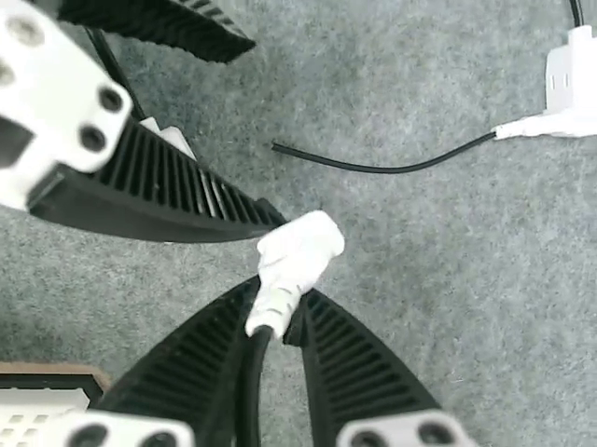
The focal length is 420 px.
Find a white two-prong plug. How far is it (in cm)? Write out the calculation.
Location: (297, 250)
Endpoints: (246, 322), (325, 212)
Span in the image = sqrt((325 - 246)^2 + (322 - 212)^2) = 135 px
Physical span: about 4.0 cm
Depth = focal length * physical span / span in the image = 420 * 4.0 / 135 = 12.4 cm
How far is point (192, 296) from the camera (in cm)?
22.8
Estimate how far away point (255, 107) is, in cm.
21.4
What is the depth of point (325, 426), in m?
0.079
